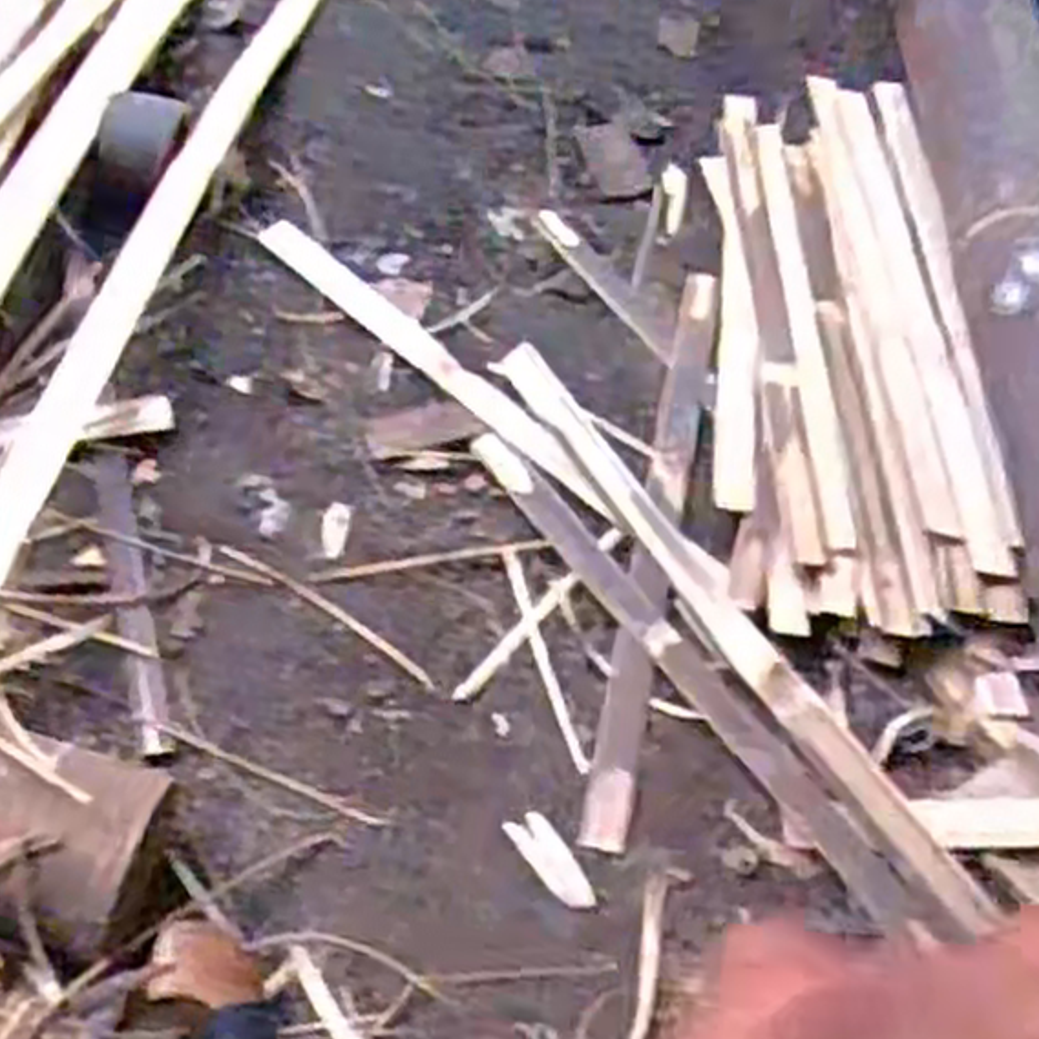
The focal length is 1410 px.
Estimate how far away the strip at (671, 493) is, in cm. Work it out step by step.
Opposite edges: (701, 274), (599, 854)
Real span ≈ 32.7 cm
Span in the image = √((701 − 599)² + (854 − 274)²) = 589 px
Depth = focal length × real span ÷ span in the image = 1410 × 32.7 ÷ 589 = 78.3 cm
